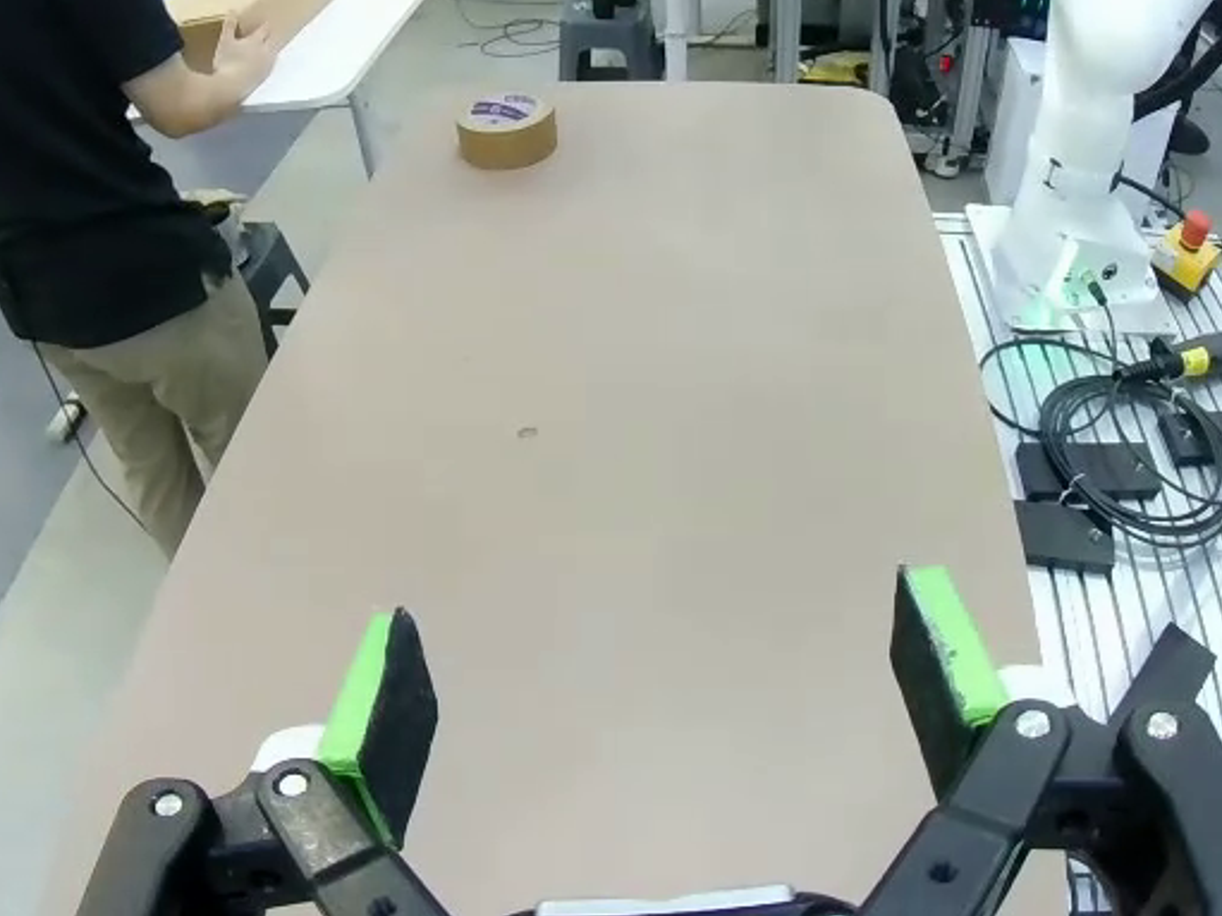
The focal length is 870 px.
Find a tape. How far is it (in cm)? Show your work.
Pixel: (505, 130)
Edge pixels: (457, 131), (555, 131)
Span in the image = 555 - 457 = 98 px
Real span ≈ 10.6 cm
Depth = focal length · real span / span in the image = 870 · 10.6 / 98 = 94.1 cm
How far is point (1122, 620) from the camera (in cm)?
62.3
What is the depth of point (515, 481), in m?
0.613
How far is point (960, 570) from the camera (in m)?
0.526
